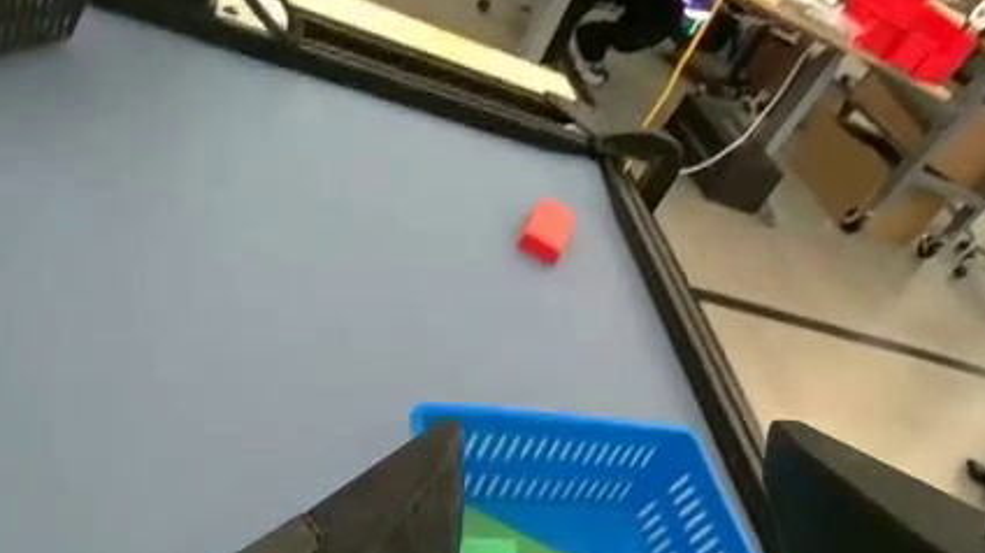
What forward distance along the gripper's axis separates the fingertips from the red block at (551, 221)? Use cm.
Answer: 43.1 centimetres more.
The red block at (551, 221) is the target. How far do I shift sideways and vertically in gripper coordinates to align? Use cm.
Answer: Go 0.5 centimetres left and 6.6 centimetres down.
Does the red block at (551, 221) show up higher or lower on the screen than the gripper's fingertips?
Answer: The red block at (551, 221) is higher in the image.
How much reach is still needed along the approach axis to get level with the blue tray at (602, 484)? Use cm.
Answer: About 22.2 centimetres along the axis.
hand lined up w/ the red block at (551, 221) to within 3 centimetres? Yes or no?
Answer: no
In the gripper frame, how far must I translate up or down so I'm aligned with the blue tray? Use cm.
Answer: 14.9 centimetres down in the wrist view.
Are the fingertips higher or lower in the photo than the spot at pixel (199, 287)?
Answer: In the photo, the fingertips appear lower than the spot at pixel (199, 287).
